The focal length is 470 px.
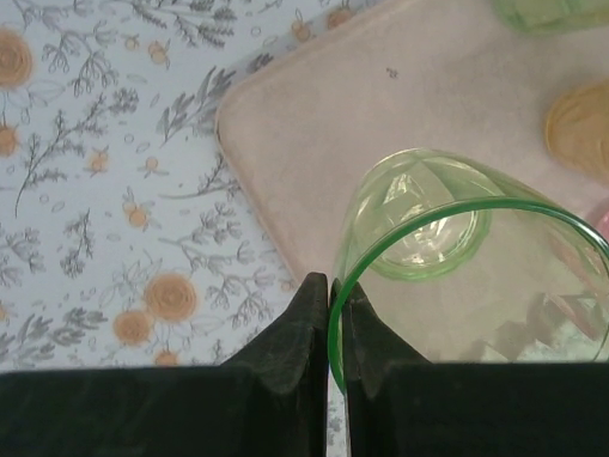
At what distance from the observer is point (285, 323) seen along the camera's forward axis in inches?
4.04

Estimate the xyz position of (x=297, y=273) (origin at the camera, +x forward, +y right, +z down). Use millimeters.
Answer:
(352, -5, 34)

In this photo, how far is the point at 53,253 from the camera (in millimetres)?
363

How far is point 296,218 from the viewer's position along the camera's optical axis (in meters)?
0.343

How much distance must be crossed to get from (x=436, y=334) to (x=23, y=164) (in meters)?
0.320

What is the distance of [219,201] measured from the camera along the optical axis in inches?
13.65

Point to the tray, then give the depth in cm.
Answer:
[348, 119], 32.5 cm

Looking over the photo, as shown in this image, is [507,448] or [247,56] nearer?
[507,448]

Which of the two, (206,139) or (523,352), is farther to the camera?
(206,139)

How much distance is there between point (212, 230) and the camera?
35.2 cm

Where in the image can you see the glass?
(479, 286)

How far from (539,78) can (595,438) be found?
336mm

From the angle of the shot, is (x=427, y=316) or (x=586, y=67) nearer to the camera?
(x=427, y=316)

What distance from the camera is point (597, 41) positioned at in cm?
30.3

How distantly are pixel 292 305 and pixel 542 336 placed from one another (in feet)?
0.316

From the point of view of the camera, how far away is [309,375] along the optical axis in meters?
0.073

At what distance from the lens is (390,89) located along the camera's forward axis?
0.319 m

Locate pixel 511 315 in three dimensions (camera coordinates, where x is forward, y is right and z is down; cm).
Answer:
(16.9, 7.7, 3.2)

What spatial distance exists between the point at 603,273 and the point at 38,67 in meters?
0.360
